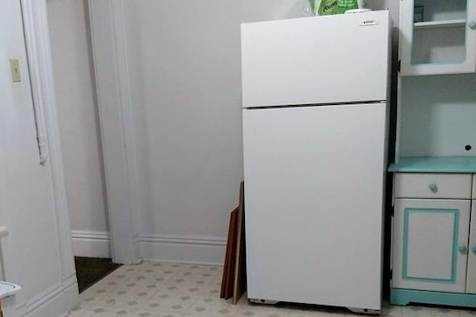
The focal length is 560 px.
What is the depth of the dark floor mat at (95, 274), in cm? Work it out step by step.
Edges: (74, 265), (120, 265)
Actual size ≈ 33.6 cm
Size in pixels = 120 - 74 = 46 px
Depth = focal length * actual size / size in pixels = 560 * 33.6 / 46 = 409.0 cm
